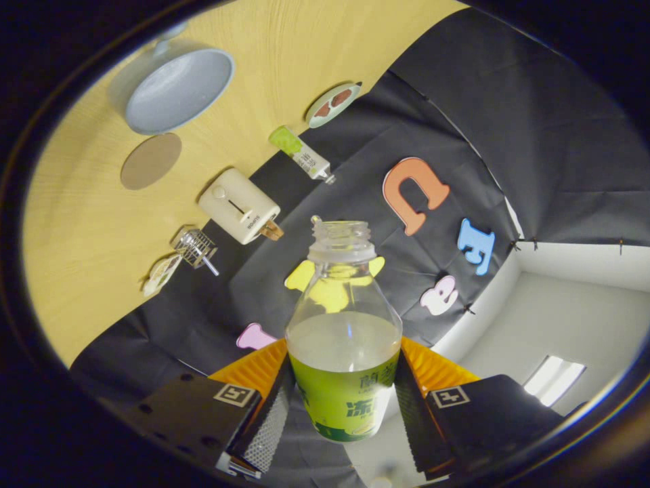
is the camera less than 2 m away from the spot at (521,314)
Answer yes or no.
Yes

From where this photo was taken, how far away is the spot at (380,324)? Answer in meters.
0.09 m

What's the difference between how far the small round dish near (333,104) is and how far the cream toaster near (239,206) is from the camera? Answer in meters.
0.10 m

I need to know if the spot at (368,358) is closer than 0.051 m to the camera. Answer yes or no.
No

